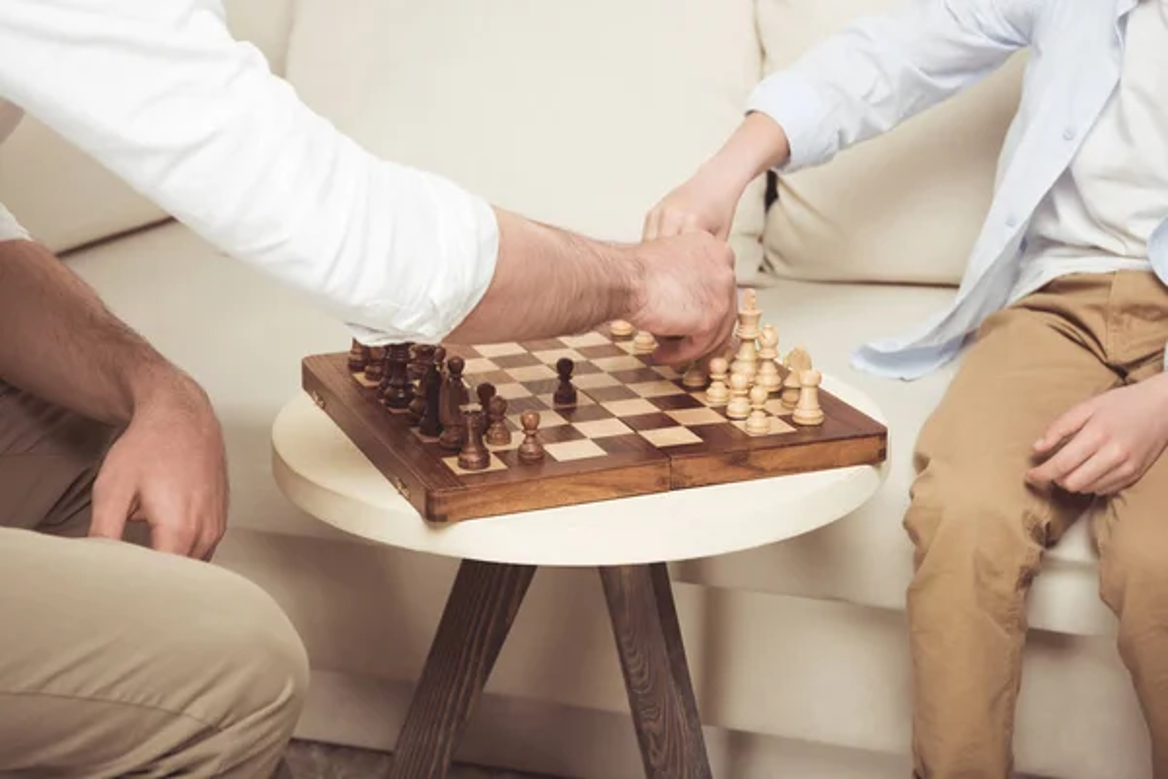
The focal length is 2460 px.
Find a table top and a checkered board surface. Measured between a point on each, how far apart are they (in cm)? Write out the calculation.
Table top: at (571, 528), depth ≈ 189.8 cm
Checkered board surface: at (584, 433), depth ≈ 200.7 cm
Offset in the image plane ≈ 7.2 cm
Depth offset = 200.7 - 189.8 = 10.9 cm
Total distance = √(offset in the image plane² + depth offset²) = √(7.2² + 10.9²) = 13.1 cm
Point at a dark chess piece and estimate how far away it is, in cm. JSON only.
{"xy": [431, 402], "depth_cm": 201.4}
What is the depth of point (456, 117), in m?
2.95
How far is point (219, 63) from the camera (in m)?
1.73
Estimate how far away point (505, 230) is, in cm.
190.6
